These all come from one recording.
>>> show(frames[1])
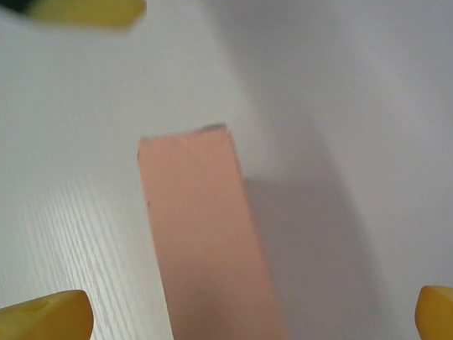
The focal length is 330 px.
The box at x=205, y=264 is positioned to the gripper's left.
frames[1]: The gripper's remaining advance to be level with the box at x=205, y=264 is 2.8 centimetres.
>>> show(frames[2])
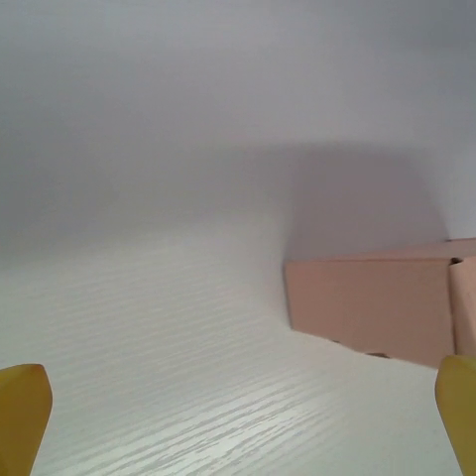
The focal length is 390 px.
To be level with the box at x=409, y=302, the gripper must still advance 5.7 centimetres.
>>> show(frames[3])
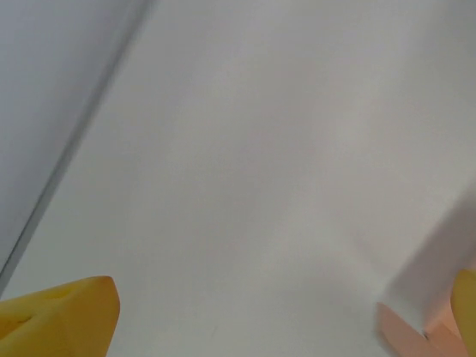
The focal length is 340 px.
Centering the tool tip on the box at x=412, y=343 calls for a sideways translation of 10.2 centimetres right.
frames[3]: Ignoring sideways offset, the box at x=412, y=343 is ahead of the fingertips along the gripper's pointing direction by 9.9 centimetres.
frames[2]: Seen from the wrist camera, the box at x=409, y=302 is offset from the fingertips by 6.8 centimetres right.
